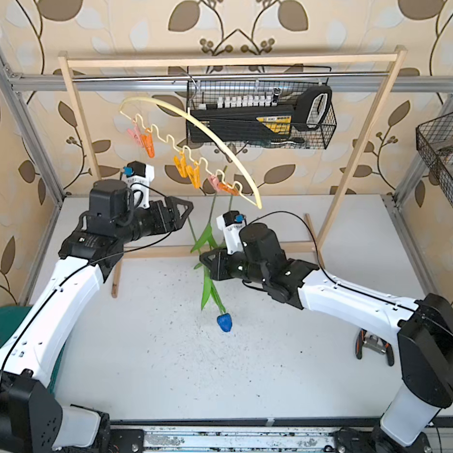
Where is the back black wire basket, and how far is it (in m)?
(257, 107), 0.853 m
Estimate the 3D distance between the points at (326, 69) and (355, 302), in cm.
61.3
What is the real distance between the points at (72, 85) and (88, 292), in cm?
38.1
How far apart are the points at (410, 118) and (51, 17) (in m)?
0.986
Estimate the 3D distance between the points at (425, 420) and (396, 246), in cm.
65.0
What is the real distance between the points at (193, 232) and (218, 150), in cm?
38.2
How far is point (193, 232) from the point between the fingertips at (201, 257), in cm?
6.4
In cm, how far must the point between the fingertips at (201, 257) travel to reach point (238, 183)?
20.1
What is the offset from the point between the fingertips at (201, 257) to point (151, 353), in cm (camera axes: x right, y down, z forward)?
-12.7, 24.4, 4.8
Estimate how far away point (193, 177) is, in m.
0.828
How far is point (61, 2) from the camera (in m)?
0.812
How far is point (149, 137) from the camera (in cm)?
85.0
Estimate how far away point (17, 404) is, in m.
0.396
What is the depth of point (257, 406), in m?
0.819
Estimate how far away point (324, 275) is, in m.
0.613
